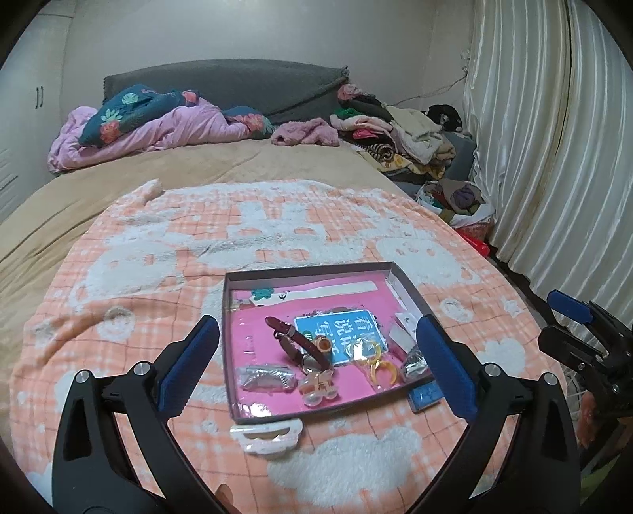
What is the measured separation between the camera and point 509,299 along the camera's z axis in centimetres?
43.2

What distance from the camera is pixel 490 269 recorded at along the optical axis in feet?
1.699

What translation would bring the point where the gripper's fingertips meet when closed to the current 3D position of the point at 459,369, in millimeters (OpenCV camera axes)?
(50, 6, -63)

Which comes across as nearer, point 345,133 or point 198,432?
point 198,432

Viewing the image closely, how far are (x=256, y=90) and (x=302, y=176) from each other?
1293 millimetres

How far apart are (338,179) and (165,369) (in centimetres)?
91.6

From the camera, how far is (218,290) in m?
0.373

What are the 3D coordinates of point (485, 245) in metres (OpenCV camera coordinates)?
(1.012, -0.039, 1.207)

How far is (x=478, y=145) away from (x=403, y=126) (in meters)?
0.649

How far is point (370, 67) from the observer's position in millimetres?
1738

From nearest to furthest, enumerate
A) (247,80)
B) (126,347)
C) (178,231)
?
1. (126,347)
2. (178,231)
3. (247,80)

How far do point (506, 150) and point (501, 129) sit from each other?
17.9cm

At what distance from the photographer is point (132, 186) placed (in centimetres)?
69.1

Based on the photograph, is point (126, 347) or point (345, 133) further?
point (345, 133)

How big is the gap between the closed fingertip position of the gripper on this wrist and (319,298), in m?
0.266

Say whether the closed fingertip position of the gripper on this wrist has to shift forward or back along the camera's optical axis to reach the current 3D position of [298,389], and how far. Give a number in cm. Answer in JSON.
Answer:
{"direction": "forward", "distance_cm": 13.0}

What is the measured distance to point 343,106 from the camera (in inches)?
67.60

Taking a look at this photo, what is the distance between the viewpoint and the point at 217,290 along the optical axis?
1.223ft

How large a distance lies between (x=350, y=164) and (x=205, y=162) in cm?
67.5

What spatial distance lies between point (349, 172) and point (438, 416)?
956 millimetres

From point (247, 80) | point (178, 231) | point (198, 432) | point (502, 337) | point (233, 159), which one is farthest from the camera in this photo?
point (247, 80)

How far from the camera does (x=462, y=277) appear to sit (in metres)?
0.492

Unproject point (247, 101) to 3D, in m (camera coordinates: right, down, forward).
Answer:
(-0.545, -1.191, 1.606)

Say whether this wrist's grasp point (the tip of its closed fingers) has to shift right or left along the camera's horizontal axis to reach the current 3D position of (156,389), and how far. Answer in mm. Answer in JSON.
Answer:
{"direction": "left", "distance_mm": 51}

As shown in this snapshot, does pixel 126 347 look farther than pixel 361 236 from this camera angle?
No

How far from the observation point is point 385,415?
247 millimetres

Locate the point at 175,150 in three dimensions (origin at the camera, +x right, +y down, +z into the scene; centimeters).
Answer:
(-75.5, -54.8, 107.4)
